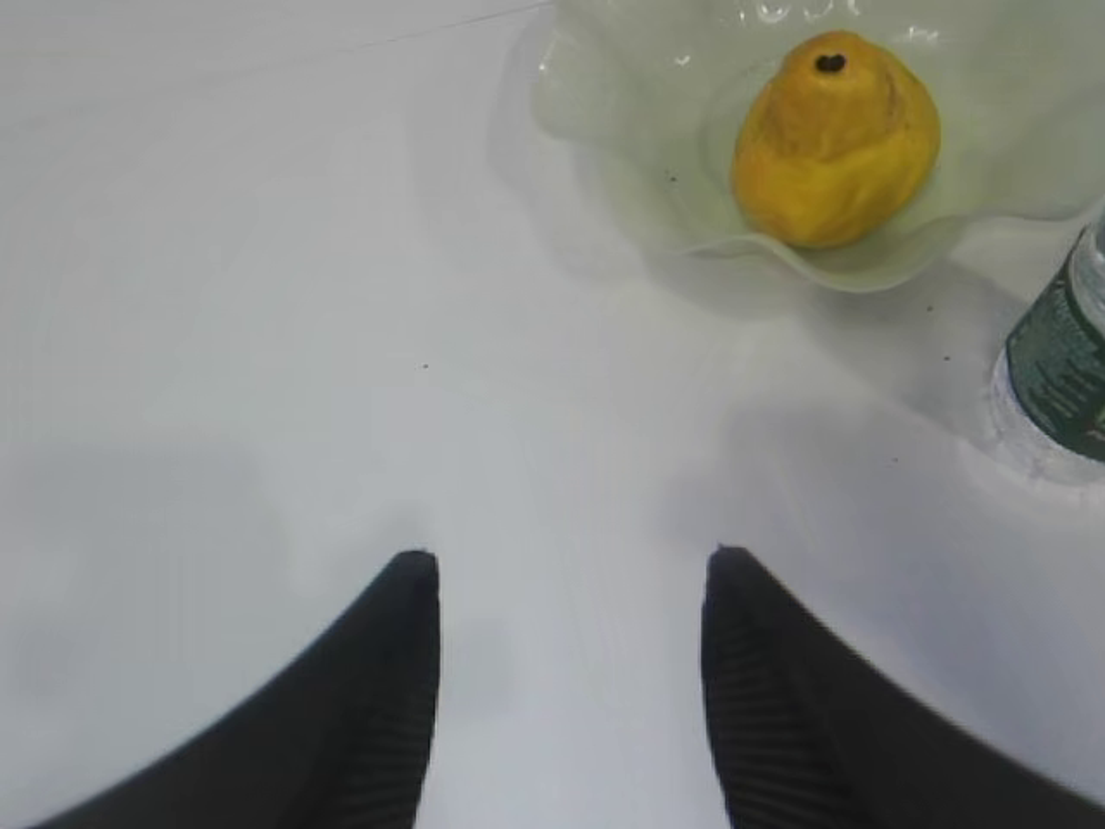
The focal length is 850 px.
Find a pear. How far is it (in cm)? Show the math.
Position in the image: (838, 139)
Edge pixels: (760, 94), (908, 203)
Apparent span = √((908 − 760)² + (203 − 94)²) = 184 px
True span ≈ 6.7 cm
Depth = focal length × true span / apparent span = 850 × 6.7 / 184 = 31.0 cm
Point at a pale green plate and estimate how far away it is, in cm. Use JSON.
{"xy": [605, 156], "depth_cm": 32.4}
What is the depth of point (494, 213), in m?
0.37
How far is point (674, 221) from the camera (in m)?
0.34
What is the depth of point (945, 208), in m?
0.34
